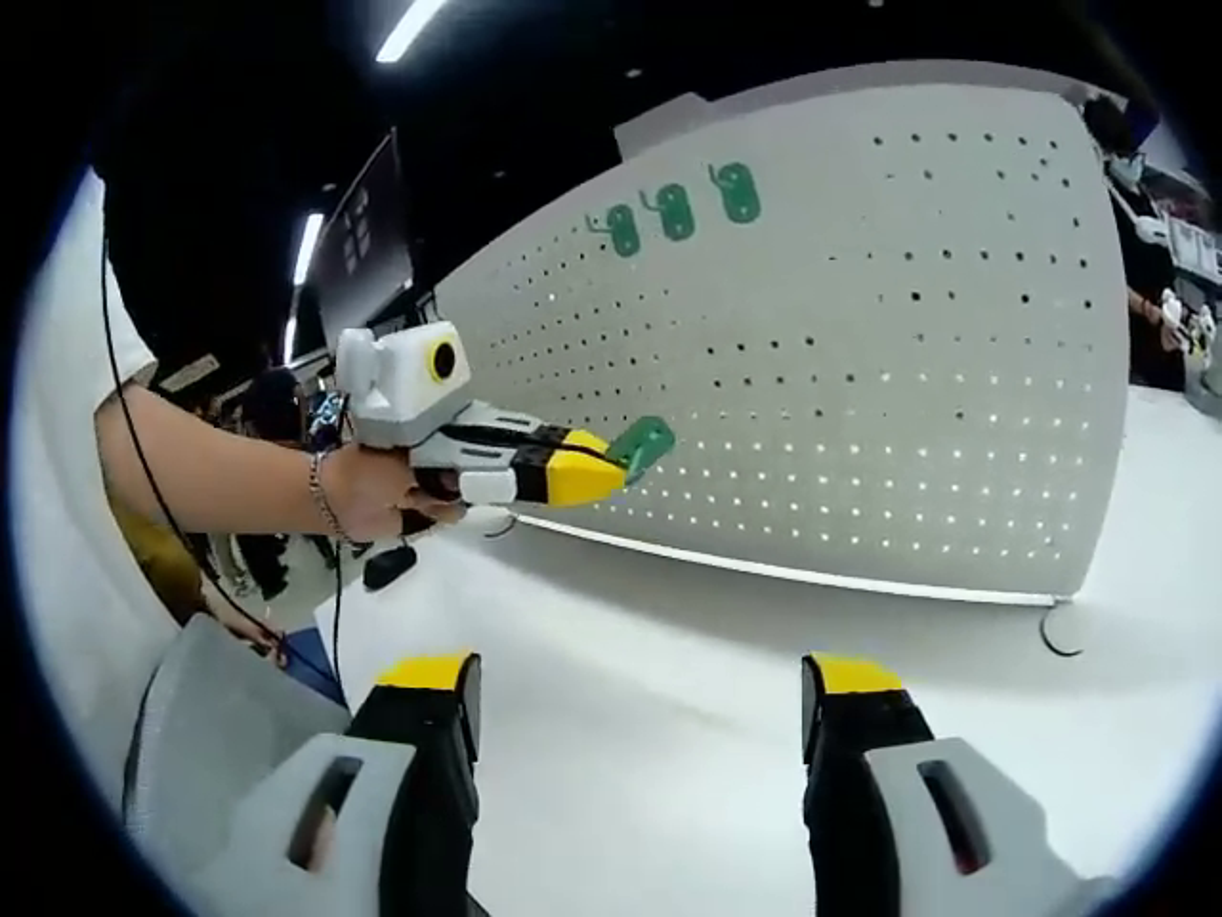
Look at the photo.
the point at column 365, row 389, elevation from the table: 0.254 metres
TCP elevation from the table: 0.145 metres
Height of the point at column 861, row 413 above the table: 0.155 metres
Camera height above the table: 0.244 metres
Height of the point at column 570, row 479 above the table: 0.168 metres
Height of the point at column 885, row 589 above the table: 0.000 metres
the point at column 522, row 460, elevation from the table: 0.185 metres
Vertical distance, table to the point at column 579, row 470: 0.171 metres
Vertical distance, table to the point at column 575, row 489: 0.161 metres
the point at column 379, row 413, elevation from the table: 0.237 metres
